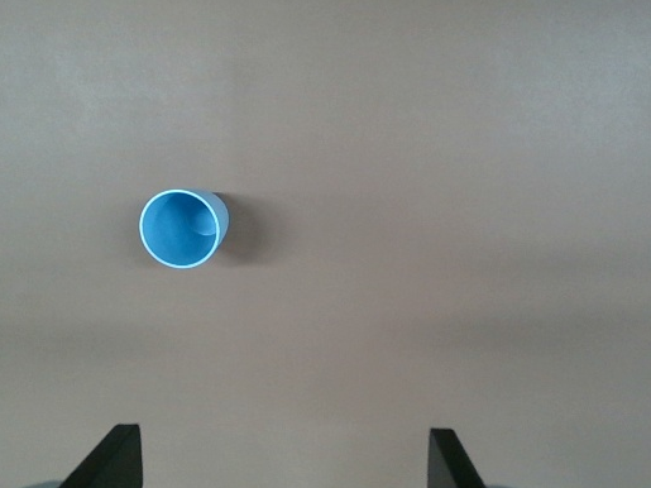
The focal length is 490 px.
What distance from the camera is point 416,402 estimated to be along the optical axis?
620 mm

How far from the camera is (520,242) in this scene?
0.579m

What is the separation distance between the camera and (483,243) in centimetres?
58.0

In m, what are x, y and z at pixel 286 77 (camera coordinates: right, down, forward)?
(-0.044, -0.184, 0.548)

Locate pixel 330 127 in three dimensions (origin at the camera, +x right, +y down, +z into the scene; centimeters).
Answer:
(0.6, -13.2, 55.8)

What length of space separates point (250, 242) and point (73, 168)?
223mm

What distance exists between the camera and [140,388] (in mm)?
622

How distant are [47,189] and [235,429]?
1.239 ft

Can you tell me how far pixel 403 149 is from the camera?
1.843 feet

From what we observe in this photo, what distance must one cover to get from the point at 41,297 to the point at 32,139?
19.2 centimetres

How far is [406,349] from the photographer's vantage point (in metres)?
0.607

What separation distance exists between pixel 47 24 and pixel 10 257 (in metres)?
0.275

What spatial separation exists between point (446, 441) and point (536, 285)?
50.6cm

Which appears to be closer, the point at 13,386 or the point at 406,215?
the point at 406,215

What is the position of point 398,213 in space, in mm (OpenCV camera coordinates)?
(86, -36, 576)

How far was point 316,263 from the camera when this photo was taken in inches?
23.20

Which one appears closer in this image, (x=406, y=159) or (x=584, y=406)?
(x=406, y=159)

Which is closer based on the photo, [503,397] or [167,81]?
[167,81]

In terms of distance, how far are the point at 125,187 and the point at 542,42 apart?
49.7 cm

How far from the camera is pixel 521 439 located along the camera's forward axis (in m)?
0.628

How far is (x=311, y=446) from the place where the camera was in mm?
633
